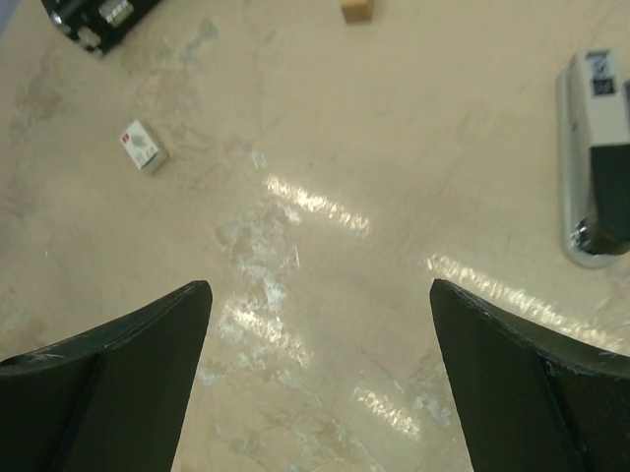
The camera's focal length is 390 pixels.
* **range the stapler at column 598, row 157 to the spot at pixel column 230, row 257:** 297mm
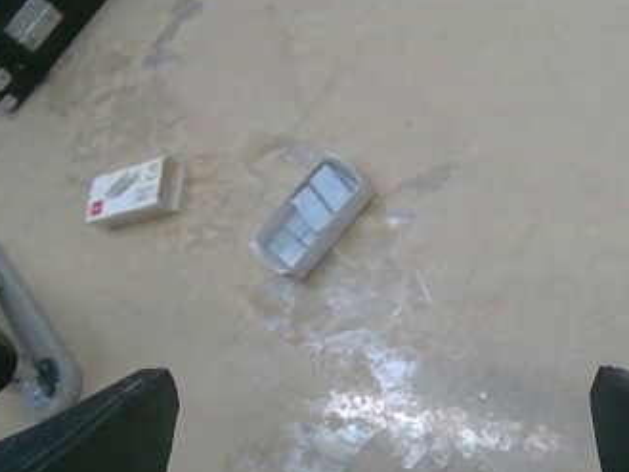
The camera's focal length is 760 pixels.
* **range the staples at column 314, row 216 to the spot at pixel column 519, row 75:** 114mm
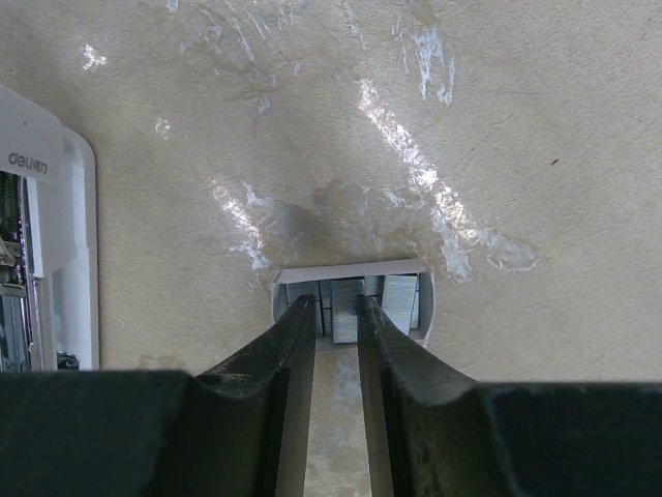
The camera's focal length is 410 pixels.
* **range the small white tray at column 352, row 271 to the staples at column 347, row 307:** 14mm
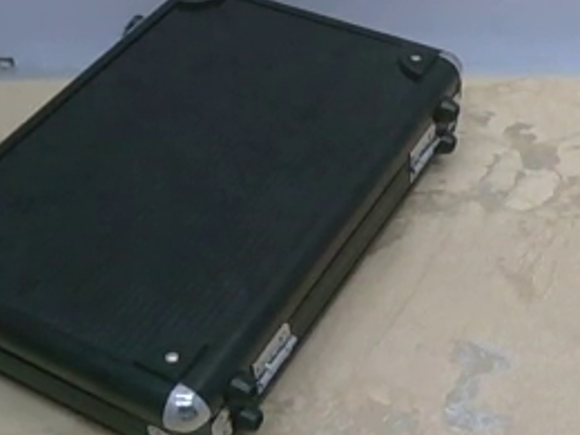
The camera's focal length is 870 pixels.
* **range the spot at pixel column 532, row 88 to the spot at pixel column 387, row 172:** 184mm
